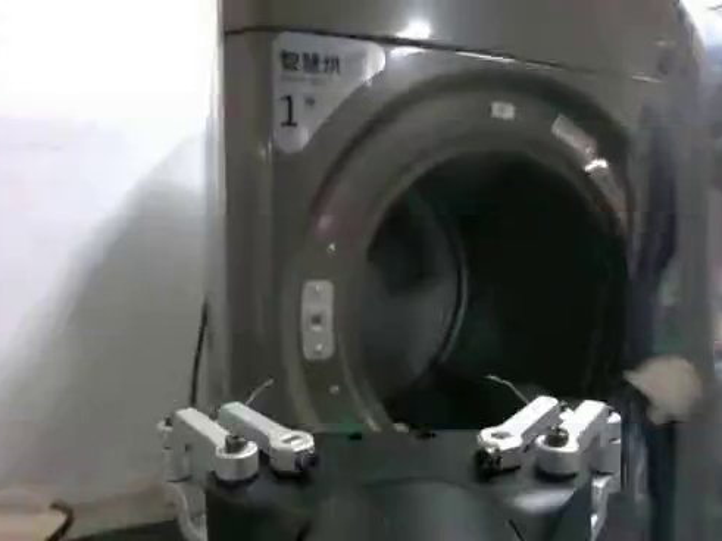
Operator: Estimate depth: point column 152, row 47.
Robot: That's 1105 mm.
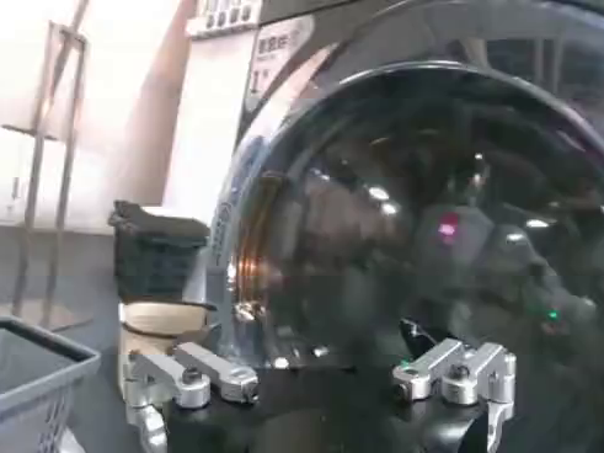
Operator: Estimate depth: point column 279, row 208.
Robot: That's 541 mm.
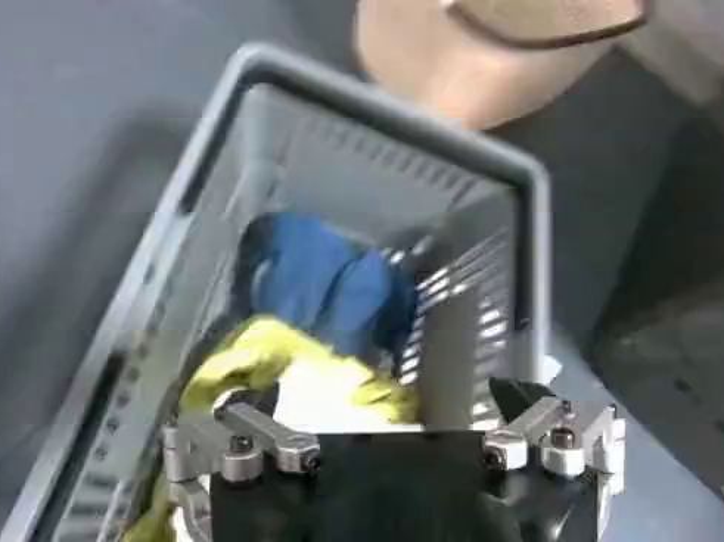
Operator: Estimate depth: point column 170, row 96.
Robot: That's 687 mm.
